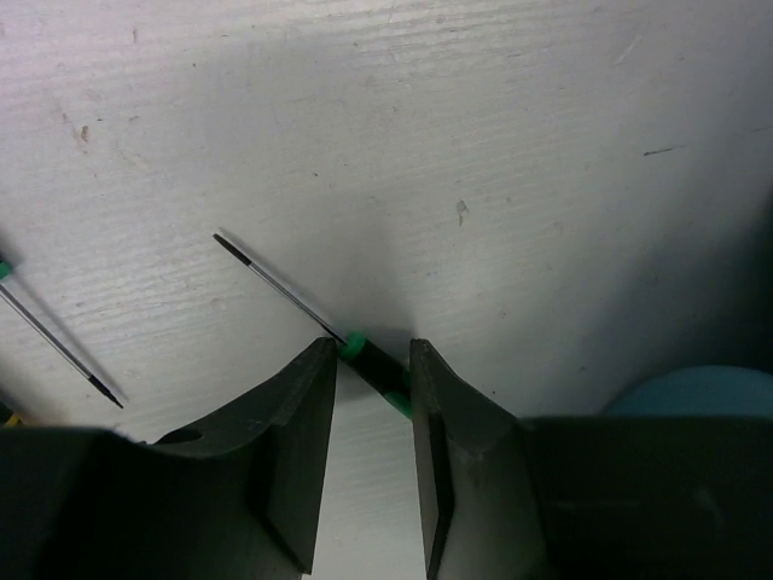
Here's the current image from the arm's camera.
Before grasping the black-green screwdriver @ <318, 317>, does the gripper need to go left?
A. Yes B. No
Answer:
A
